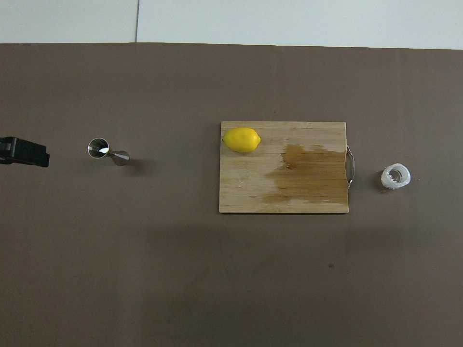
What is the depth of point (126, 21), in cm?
93.8
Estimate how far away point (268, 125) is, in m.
0.882
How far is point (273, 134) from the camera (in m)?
0.881
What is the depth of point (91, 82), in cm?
91.7
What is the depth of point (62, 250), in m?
0.844
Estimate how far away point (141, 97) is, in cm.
89.9
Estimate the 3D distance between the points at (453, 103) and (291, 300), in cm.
69.0
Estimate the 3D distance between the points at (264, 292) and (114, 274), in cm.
38.1
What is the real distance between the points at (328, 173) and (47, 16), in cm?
91.0
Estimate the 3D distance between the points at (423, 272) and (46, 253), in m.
0.967
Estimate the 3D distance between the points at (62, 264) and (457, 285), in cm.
100.8
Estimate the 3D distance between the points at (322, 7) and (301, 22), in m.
0.080
